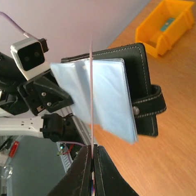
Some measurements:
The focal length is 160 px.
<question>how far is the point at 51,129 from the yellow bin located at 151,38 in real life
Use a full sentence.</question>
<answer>As the crow flies, the yellow bin located at 151,38 to the point at 51,129 is 49.2cm.</answer>
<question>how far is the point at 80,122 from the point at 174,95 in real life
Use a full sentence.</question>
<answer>As the crow flies, the point at 174,95 to the point at 80,122 is 37.4cm.</answer>
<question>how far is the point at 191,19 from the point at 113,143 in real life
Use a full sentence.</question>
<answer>As the crow flies, the point at 113,143 to the point at 191,19 is 46.6cm.</answer>
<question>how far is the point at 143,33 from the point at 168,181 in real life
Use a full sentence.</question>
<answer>As the crow flies, the point at 168,181 to the point at 143,33 is 48.2cm.</answer>
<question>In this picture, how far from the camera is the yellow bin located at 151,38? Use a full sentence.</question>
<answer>The scene depth at the yellow bin located at 151,38 is 61.2cm.</answer>
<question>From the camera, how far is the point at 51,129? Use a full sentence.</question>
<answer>The camera sees the point at 51,129 at a depth of 53.4cm.</answer>
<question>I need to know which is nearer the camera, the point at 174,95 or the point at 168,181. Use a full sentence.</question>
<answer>Of the point at 168,181 and the point at 174,95, the one nearer the lens is the point at 168,181.</answer>
